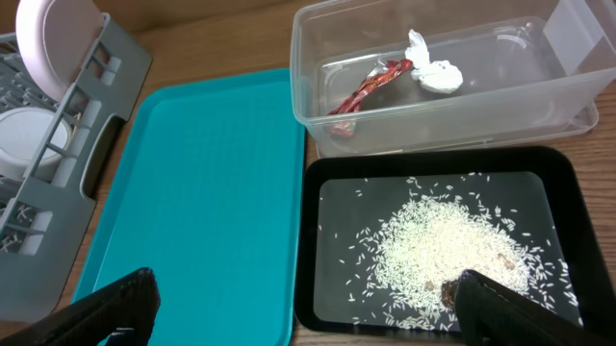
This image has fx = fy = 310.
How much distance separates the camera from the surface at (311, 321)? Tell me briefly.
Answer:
The scene depth at the surface at (311, 321) is 32.1 cm.
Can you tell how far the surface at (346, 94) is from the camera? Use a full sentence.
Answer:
Seen from the camera, the surface at (346, 94) lies at a depth of 44.8 cm.
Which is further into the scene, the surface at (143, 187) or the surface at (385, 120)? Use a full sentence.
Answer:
Of the surface at (143, 187) and the surface at (385, 120), the one sitting further away is the surface at (143, 187).
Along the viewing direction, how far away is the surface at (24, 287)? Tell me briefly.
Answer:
The surface at (24, 287) is at a depth of 39.0 cm.
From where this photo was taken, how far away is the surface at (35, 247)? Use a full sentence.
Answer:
Looking through the camera, the surface at (35, 247) is about 40.5 cm away.
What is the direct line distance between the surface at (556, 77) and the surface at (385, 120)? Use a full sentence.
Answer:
From the surface at (556, 77) to the surface at (385, 120) it is 23.0 cm.
